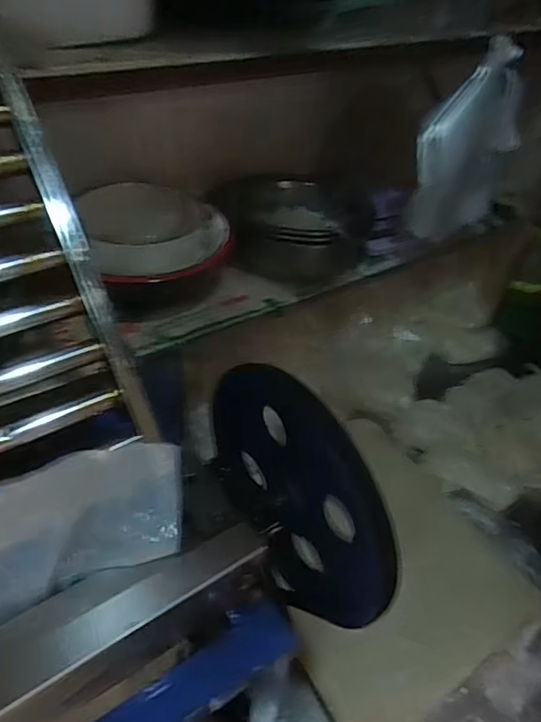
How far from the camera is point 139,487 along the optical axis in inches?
13.32

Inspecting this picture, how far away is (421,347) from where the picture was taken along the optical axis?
104.8 centimetres

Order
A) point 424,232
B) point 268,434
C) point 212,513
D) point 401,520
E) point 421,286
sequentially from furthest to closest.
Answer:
point 421,286, point 401,520, point 424,232, point 268,434, point 212,513

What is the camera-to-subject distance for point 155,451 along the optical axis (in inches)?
13.42

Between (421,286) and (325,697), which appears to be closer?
(325,697)

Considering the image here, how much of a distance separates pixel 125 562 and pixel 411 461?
1.972 feet

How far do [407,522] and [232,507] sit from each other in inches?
22.03

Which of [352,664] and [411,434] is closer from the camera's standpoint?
[352,664]

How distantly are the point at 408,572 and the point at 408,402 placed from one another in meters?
0.273

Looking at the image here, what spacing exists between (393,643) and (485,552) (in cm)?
22.9

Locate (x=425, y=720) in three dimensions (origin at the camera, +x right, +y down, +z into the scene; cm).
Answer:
(17.0, 39.3, 57.1)

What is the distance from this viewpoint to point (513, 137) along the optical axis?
65.7cm

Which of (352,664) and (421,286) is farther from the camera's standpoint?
(421,286)

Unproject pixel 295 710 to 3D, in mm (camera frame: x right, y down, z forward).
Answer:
(27, 380, 568)

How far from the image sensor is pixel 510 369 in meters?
0.951

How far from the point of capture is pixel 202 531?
35.6 cm

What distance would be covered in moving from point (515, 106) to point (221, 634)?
2.189 feet

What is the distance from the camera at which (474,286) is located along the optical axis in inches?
39.79

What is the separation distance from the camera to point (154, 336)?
0.602 m

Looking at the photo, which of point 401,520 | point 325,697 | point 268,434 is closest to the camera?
point 268,434

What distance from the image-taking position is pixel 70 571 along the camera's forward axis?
336mm

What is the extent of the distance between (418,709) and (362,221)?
58.0 centimetres

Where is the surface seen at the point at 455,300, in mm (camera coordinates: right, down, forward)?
(359, -118, 1013)
